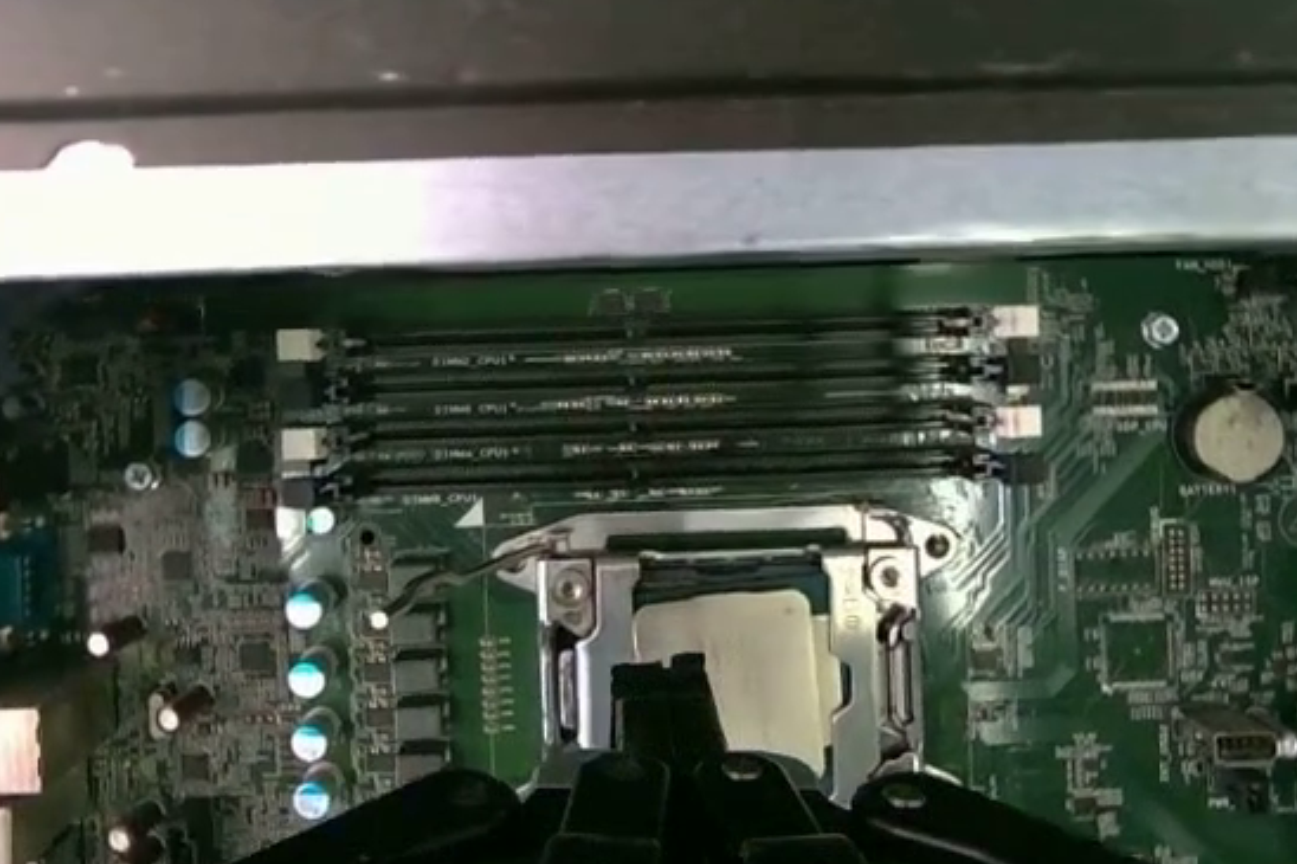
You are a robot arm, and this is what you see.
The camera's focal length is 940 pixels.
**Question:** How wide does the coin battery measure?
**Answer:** About 2.2 cm

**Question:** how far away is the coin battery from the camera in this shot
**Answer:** About 20.3 cm

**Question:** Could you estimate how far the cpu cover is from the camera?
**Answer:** About 20.4 cm

